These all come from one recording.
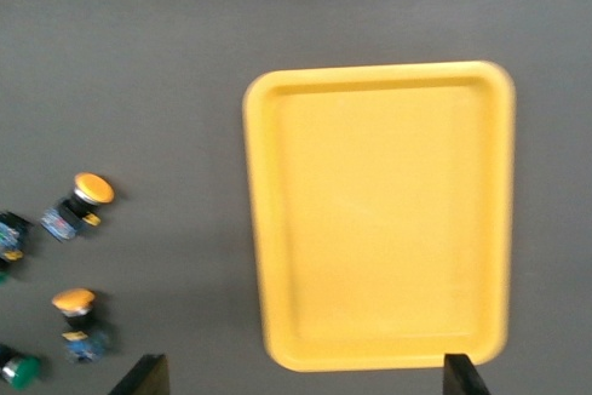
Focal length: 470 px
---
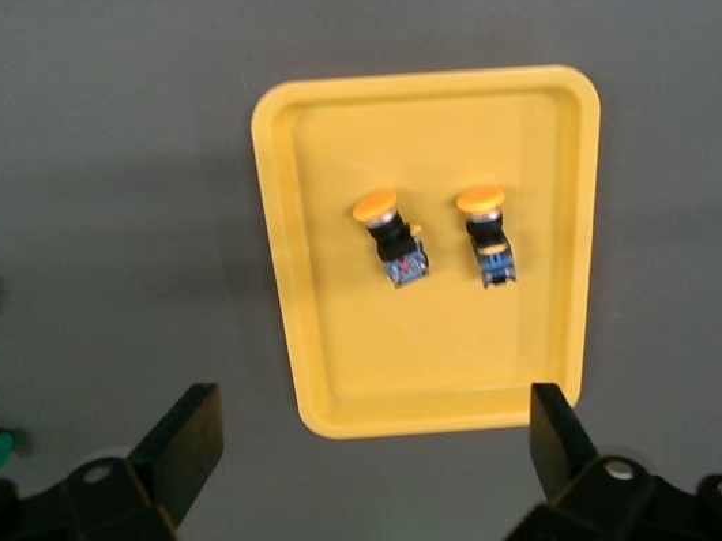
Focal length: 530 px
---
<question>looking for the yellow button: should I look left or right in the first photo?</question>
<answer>left</answer>
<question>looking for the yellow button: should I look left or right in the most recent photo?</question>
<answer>right</answer>
